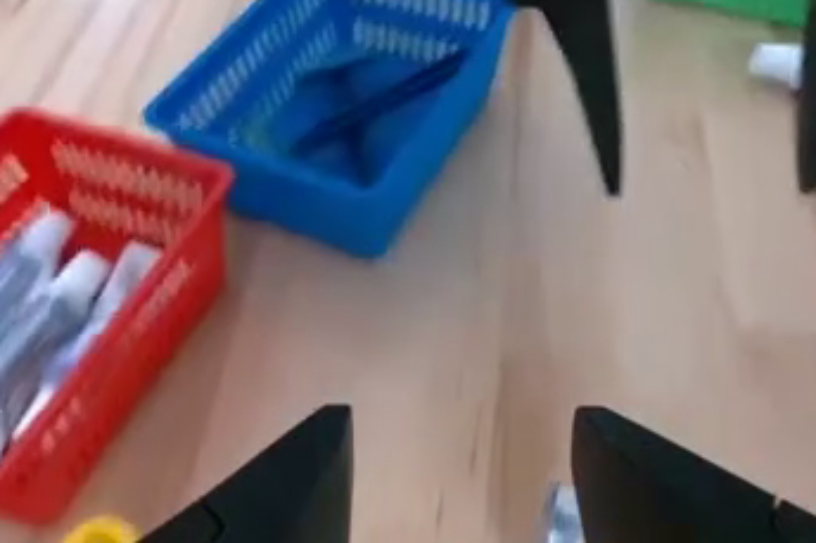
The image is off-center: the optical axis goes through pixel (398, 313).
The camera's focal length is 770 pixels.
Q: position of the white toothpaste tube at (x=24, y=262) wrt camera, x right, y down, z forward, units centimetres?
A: (-15.3, -2.1, 31.3)
